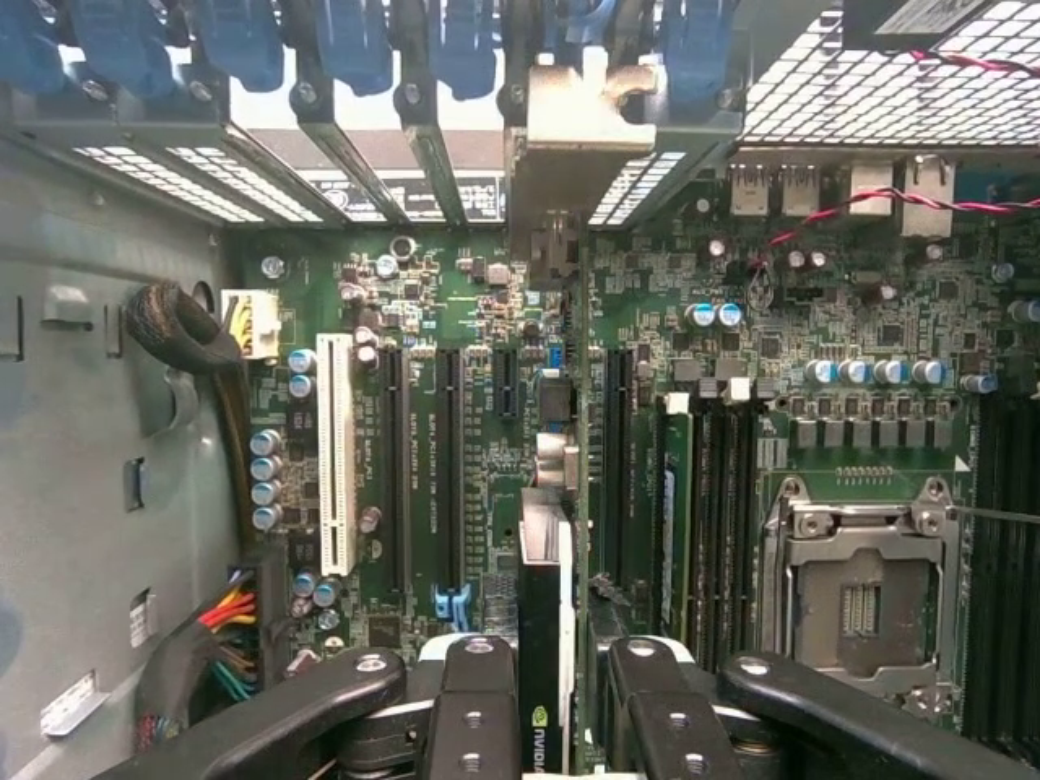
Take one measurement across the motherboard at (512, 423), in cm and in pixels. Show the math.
Physical span: about 27.5 cm
Opposite edges: (253, 399), (977, 467)
Span in pixels = sqrt((977 - 253)^2 + (467 - 399)^2) = 727 px
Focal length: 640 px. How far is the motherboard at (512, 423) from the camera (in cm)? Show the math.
Depth = focal length * physical span / span in pixels = 640 * 27.5 / 727 = 24.2 cm
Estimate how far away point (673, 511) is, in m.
0.22
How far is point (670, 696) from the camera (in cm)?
9.0
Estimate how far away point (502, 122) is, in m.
0.13
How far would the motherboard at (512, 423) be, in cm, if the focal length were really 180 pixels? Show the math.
Depth = focal length * physical span / span in pixels = 180 * 27.5 / 727 = 6.8 cm
